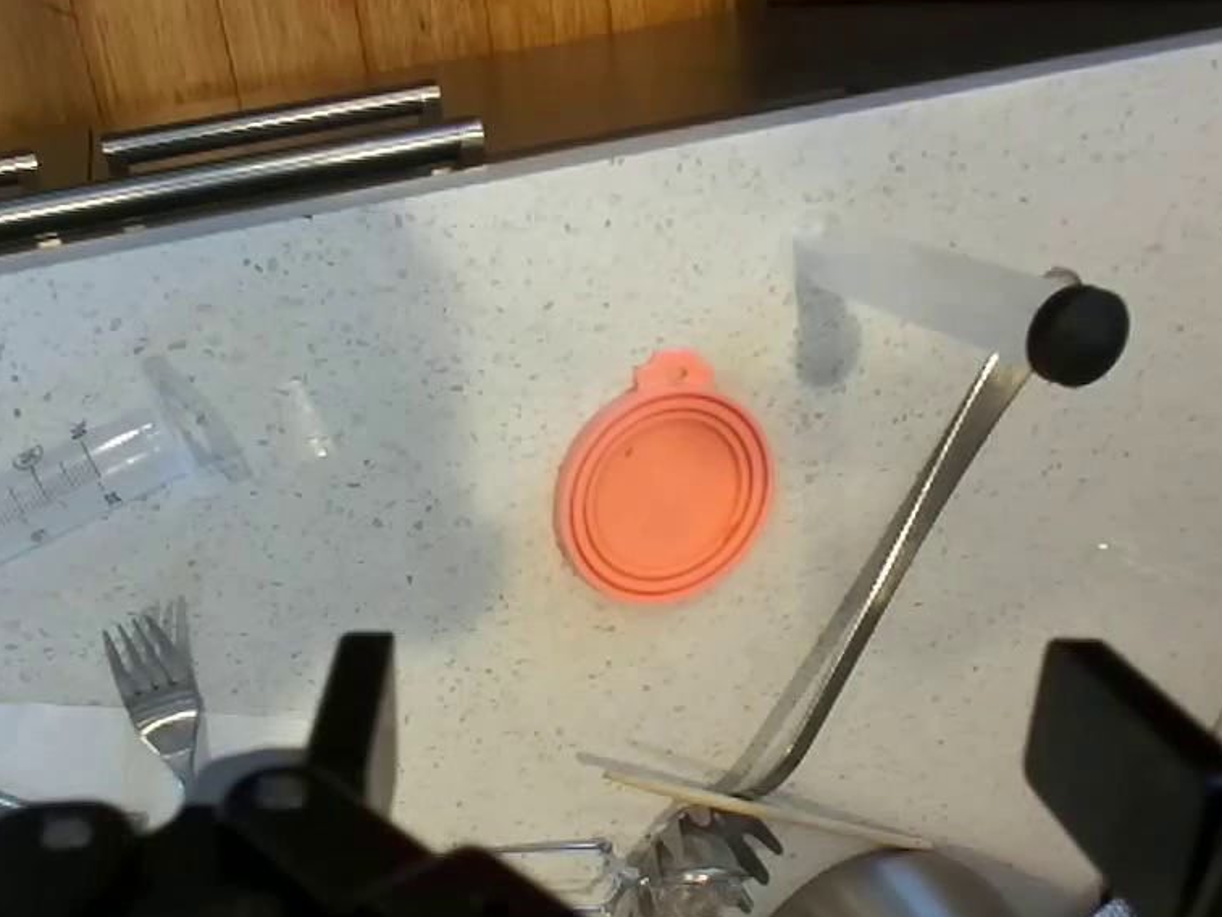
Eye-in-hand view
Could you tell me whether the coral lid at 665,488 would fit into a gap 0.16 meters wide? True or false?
true
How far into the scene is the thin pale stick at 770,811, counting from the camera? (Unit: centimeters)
54.5 centimeters
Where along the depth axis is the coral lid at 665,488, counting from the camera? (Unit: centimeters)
47.7 centimeters
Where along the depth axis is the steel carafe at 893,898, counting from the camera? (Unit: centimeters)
58.9 centimeters
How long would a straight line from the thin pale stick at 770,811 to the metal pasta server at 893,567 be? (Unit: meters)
0.125 meters
